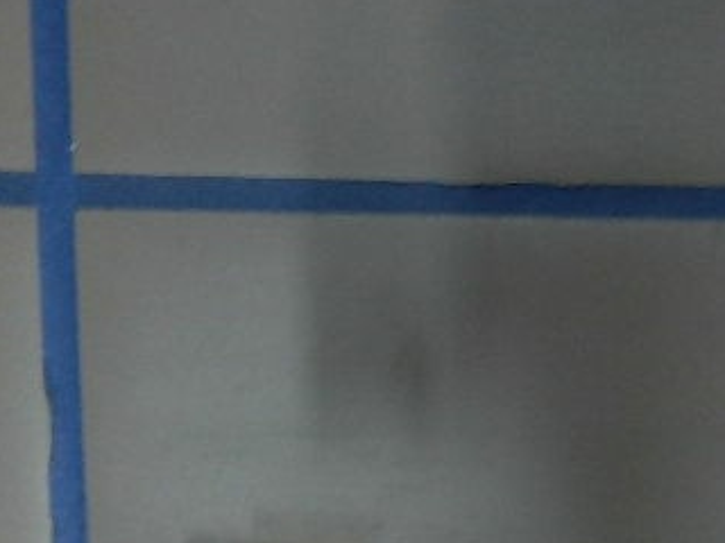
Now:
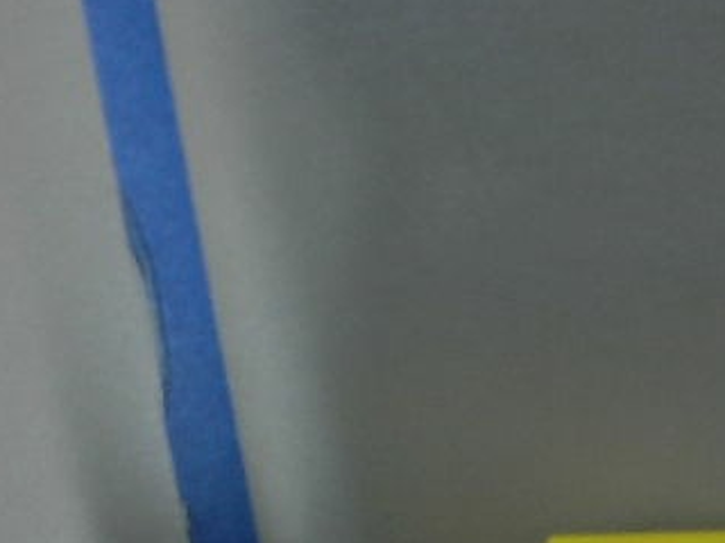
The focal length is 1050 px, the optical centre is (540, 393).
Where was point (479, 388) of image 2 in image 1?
[213, 482]
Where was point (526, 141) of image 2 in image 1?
[254, 364]
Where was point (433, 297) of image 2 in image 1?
[196, 434]
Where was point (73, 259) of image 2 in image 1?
[14, 389]
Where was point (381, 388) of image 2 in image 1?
[163, 475]
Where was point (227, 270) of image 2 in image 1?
[92, 406]
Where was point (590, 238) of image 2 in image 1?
[280, 416]
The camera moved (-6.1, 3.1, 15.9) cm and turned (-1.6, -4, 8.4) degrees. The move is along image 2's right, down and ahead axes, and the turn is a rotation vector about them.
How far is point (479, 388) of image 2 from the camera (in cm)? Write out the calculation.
Same point in image 1: (213, 482)
Lens distortion: small
Without the rotation = (213, 482) rotated by (1.6, 4, -8.4) degrees = (306, 492)
Disparity in x = 306 - 479 = -173 px
Pixels from centre = 306 - 540 = -234 px
Depth = (focal length * move right - pixels from centre * move ahead) / disparity = (1050 * (-6.1) - (-234) * 15.9) / (-173) = (-6405 - (-3720.6)) / (-173) = -2684.4 / (-173) = 15.5 cm
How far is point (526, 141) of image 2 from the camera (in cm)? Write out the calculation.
Same point in image 1: (254, 364)
Lens distortion: small
Without the rotation = (254, 364) rotated by (1.6, 4, -8.4) degrees = (328, 372)
Disparity in y = 372 - 141 = 231 px
Pixels from centre = 372 - 393 = -21 px
Depth = (focal length * move down - pixels from centre * move ahead) / disparity = (1050 * 3.1 - (-21) * 15.9) / 231 = (3255 - (-333.9)) / 231 = 3588.9 / 231 = 15.5 cm
